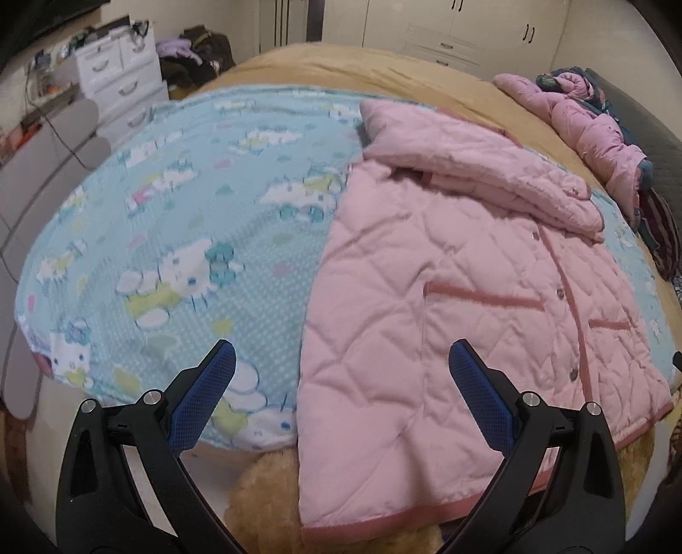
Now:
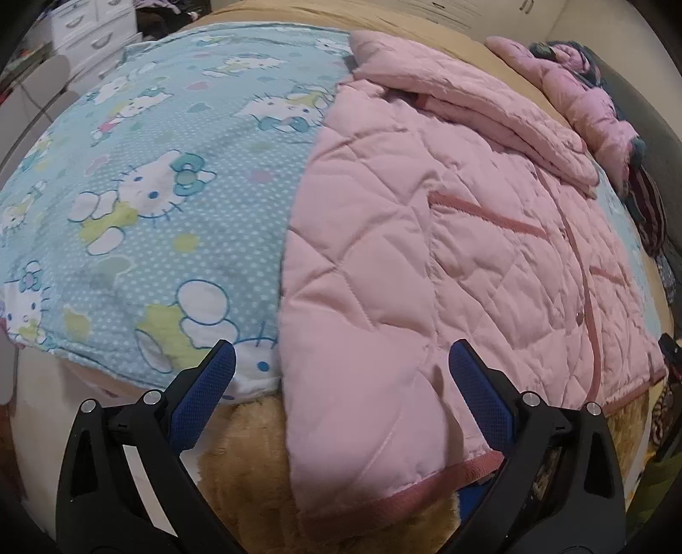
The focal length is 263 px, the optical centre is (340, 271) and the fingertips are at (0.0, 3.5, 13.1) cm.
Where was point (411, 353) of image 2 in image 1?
[396, 424]
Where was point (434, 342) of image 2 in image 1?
[420, 412]
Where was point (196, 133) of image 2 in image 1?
[225, 219]
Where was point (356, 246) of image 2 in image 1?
[357, 341]
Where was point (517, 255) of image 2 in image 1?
[505, 331]
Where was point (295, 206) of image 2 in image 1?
[310, 303]
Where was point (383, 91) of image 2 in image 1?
[390, 172]
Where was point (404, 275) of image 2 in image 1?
[395, 362]
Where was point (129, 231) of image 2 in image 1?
[173, 312]
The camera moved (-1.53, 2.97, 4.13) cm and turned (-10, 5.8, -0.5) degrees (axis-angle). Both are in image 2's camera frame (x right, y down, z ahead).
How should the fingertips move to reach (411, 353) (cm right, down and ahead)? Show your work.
Match in image 1: (396, 424)
Lens distortion: too large to triangulate
Depth ≈ 12.0 cm
Right of the camera ≈ 3.5 cm
Down from the camera ≈ 3.9 cm
Offset = (right, down, depth) − fingertips = (3.5, 3.9, 12.0) − (0.0, 3.5, 13.1) = (3.5, 0.4, -1.1) cm
Between the fingers? maybe
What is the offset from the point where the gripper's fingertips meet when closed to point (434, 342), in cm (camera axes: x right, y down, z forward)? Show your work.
Match in image 1: (420, 412)
Lens distortion: too large to triangulate
Depth ≈ 13.7 cm
Right of the camera ≈ 5.3 cm
Down from the camera ≈ 4.0 cm
Offset = (right, down, depth) − fingertips = (5.3, 4.0, 13.7) − (0.0, 3.5, 13.1) = (5.3, 0.5, 0.6) cm
Between the fingers? no
